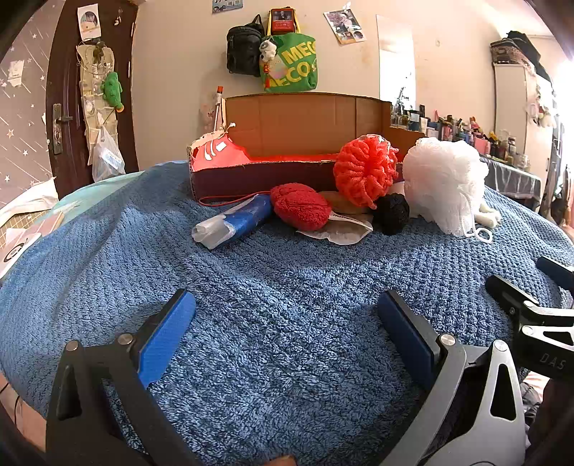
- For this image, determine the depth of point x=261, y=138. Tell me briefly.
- Looks like 17.3 inches.
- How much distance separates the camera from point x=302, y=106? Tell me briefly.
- 16.3 inches from the camera.
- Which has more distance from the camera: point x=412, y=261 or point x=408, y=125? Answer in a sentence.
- Point x=408, y=125 is more distant.
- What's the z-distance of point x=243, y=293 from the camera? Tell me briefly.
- Somewhere near 4.5 inches.
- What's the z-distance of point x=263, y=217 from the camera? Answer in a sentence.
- Its depth is about 6.8 inches.
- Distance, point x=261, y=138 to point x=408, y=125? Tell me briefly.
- Best guess: 48.1 inches.
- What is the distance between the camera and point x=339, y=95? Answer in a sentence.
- The camera is 15.9 inches from point x=339, y=95.
